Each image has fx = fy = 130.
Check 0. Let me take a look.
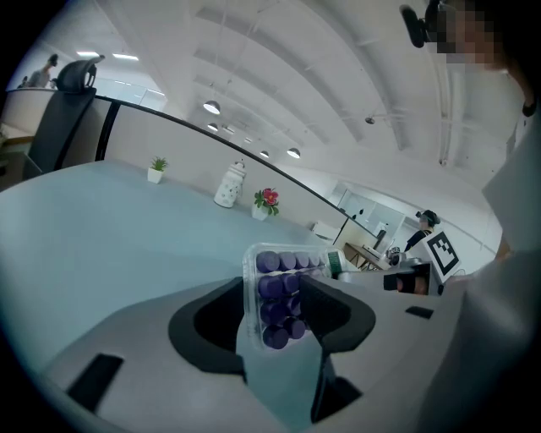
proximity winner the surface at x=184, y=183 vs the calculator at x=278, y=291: calculator at x=278, y=291
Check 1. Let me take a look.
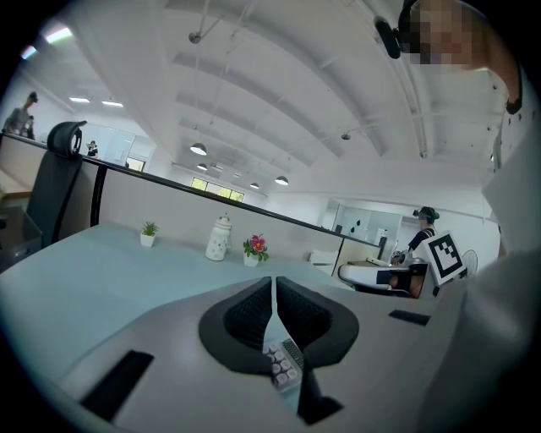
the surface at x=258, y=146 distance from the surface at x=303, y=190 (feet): 8.1
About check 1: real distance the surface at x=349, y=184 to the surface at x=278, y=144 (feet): 8.9
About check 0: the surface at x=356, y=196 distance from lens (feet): 15.3
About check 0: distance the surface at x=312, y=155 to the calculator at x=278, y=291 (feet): 18.7
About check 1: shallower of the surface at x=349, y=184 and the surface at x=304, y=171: surface at x=349, y=184
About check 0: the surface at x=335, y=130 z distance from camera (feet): 11.1
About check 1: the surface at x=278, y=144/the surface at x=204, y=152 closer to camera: surface at x=204, y=152
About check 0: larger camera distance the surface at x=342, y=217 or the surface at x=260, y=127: surface at x=260, y=127
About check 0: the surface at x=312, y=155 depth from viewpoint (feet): 16.1
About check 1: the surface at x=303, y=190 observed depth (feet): 16.7
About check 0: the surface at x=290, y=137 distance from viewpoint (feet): 16.2
